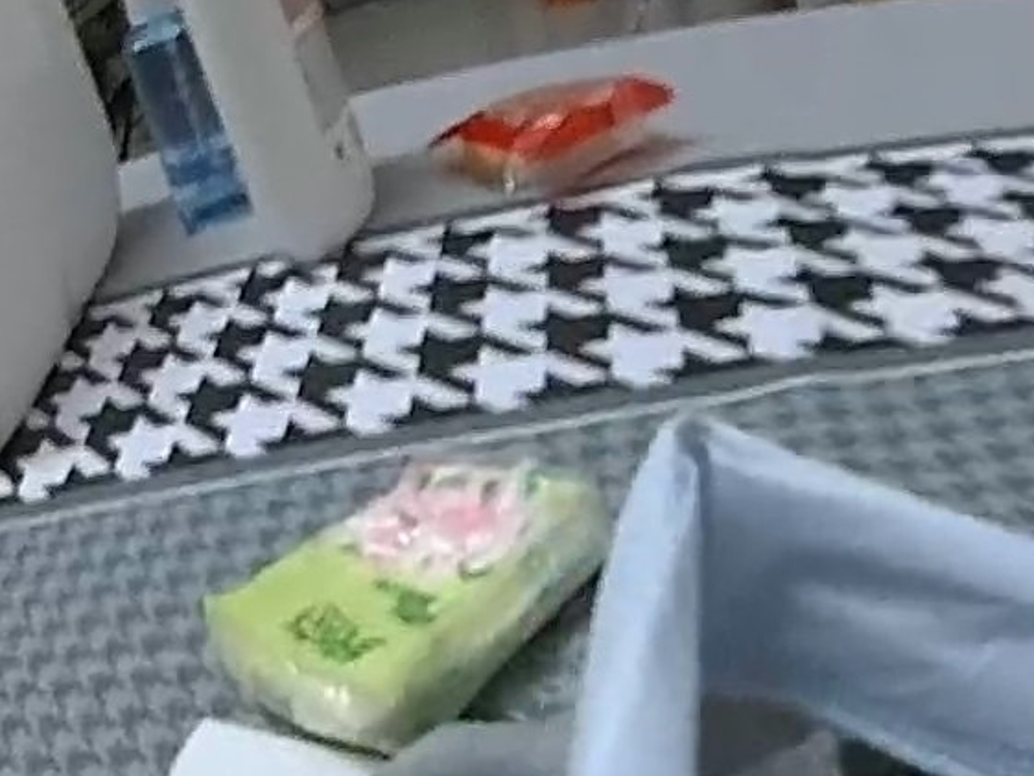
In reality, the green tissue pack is 8 cm wide.
